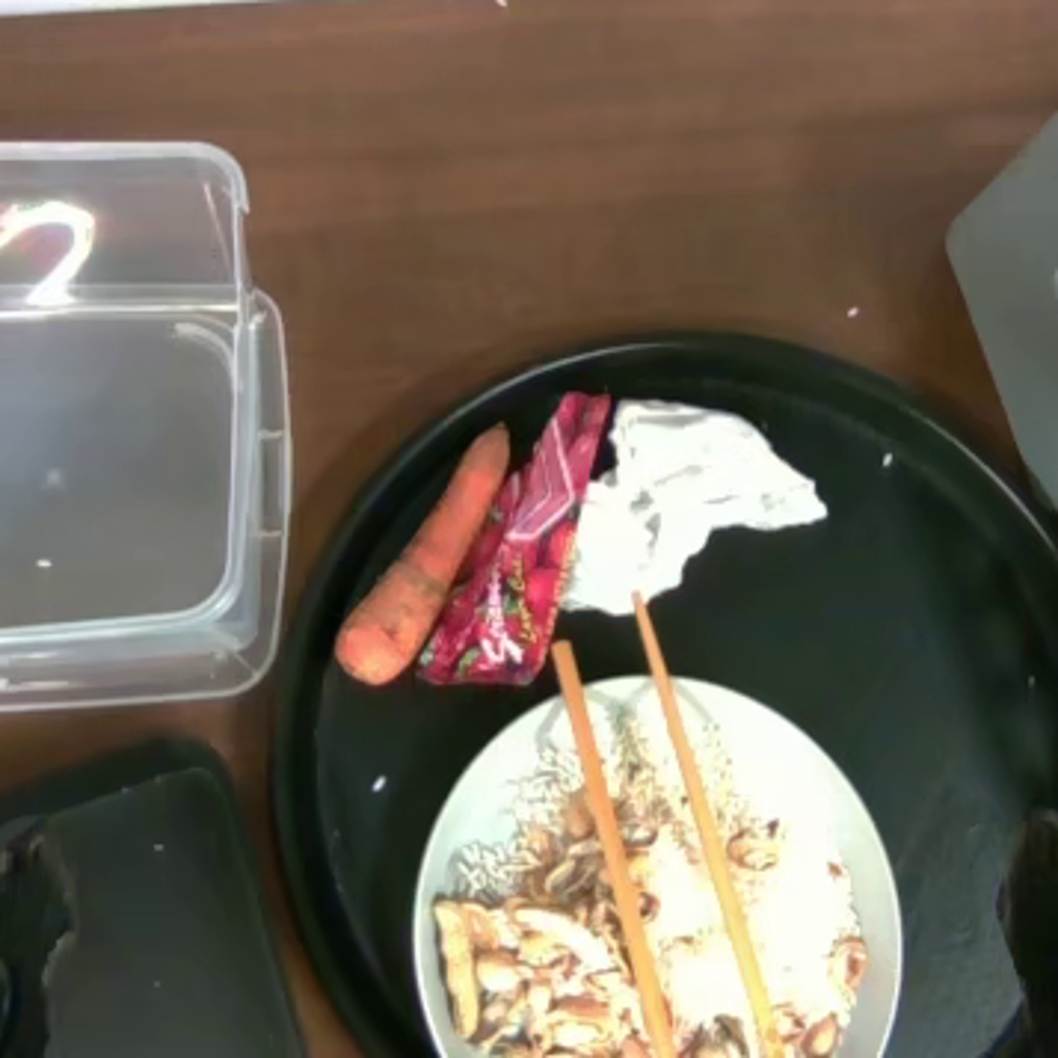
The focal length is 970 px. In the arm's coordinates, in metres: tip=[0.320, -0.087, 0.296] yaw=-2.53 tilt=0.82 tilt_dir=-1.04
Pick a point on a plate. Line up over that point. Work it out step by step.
Plate: pixel (854, 837)
Going straight down, the gripper lands at: (467, 882)
Error right in the image ≈ 0.155 m
Error up in the image ≈ 0.019 m
Image right, in the arm's axes = (cos(yaw), sin(yaw)) = (cos(-2.53), sin(-2.53)) = (-0.819, -0.574)
Image up, in the arm's axes = (-sin(yaw), cos(yaw)) = (0.574, -0.819)
Move = error right · image right + error up · image up = 0.155 · (-0.819, -0.574) + 0.019 · (0.574, -0.819) = (-0.116, -0.105) m
Goal = tip + move = (0.320, -0.087) + (-0.116, -0.105) = (0.204, -0.192) m
Length of the move = √((-0.116)² + (-0.105)²) = 0.156 m
Lined up before the move (within 0.02 m)? 0.156 ≥ 0.02, so no
